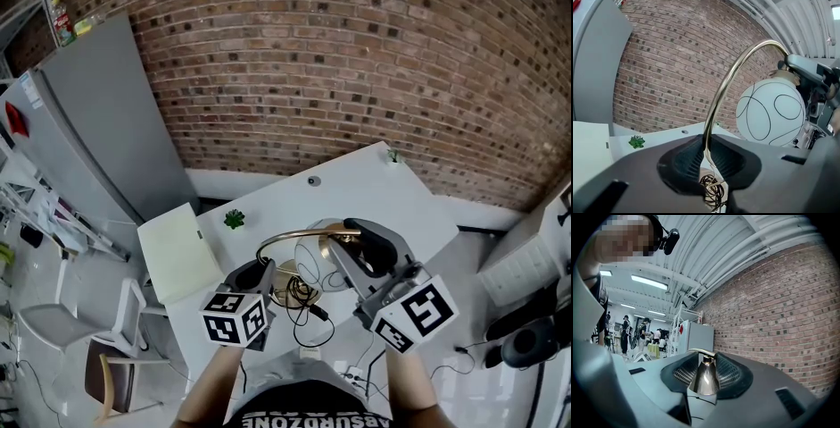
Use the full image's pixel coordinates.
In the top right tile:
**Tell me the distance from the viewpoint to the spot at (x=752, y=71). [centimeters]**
roughly 107.8 cm

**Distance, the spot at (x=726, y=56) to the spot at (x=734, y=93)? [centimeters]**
roughly 52.7 cm

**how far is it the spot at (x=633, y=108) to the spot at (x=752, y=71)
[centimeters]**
roughly 171.0 cm

